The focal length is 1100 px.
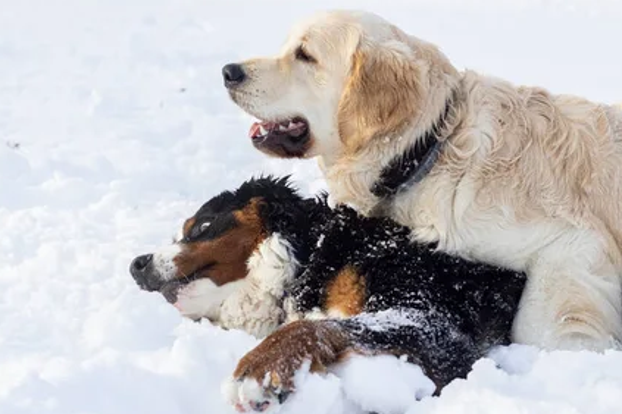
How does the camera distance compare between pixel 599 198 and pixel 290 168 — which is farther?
pixel 290 168

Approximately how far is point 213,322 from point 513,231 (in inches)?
55.0

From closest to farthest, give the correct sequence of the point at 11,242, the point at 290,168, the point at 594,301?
the point at 594,301, the point at 11,242, the point at 290,168

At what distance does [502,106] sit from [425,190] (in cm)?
53

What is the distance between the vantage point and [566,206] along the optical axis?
4765 millimetres

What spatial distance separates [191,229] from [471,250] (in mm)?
1288

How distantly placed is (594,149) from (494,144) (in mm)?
471

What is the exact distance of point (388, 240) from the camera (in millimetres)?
4690

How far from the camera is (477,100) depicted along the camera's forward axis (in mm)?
4930

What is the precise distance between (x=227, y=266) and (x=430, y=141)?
106 cm

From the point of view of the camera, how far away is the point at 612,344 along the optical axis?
4594 mm

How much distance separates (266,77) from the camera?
492cm

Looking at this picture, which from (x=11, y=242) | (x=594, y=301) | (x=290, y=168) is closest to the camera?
(x=594, y=301)

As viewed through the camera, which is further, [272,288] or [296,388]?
[272,288]

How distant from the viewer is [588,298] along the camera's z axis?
4.61 metres

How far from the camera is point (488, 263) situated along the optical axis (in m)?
4.72

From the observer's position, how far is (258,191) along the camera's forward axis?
5.09 meters

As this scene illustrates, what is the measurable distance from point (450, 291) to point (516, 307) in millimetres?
348

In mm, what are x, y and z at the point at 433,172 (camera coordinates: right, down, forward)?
(536, -151, 4841)

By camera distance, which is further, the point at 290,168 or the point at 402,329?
the point at 290,168

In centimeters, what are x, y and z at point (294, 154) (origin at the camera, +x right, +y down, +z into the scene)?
(-7, -24, 501)

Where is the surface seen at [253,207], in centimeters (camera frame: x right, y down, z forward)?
(-26, 0, 500)

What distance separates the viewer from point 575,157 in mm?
4867
